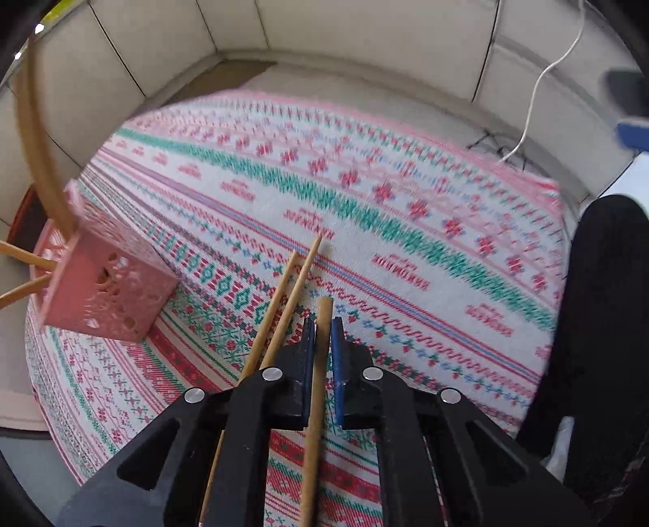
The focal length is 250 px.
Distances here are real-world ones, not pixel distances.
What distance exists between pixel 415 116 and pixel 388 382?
691mm

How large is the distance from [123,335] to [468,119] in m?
0.82

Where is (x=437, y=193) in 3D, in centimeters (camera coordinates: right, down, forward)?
(8.5, -5.5, 17.1)

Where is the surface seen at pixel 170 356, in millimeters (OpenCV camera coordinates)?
(-115, 69, 153)

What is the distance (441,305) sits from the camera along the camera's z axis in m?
0.14

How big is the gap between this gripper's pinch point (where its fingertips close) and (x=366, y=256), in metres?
0.06

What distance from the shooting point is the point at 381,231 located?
167 mm

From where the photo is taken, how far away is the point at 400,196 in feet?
0.57

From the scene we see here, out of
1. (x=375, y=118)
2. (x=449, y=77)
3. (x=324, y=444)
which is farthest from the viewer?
(x=449, y=77)

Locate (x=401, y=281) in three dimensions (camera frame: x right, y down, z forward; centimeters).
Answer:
(4.9, 1.1, 15.4)

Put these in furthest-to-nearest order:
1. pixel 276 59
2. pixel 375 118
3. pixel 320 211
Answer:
pixel 276 59 → pixel 375 118 → pixel 320 211

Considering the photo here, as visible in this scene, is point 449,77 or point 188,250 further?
point 449,77

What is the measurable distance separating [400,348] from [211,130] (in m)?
0.28

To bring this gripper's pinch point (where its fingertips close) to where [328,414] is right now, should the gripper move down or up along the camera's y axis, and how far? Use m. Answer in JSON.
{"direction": "down", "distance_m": 0.055}

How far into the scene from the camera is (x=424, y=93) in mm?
542

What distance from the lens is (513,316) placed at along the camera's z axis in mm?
134

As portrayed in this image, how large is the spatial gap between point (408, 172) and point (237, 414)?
0.19m

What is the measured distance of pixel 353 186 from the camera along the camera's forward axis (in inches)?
7.14

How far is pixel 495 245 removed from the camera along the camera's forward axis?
0.15 meters

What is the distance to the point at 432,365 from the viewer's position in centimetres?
13.3

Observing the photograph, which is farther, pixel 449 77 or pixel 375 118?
pixel 449 77

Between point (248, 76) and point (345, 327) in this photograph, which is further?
point (248, 76)

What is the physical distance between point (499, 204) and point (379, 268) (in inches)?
4.63

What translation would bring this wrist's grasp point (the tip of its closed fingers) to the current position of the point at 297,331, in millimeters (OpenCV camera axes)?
(-16, 6, 20)

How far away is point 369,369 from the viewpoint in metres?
0.08

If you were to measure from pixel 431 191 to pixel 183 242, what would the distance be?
7.95 inches

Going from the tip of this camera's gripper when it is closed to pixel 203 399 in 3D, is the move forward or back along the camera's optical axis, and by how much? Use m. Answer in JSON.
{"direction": "back", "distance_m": 0.070}
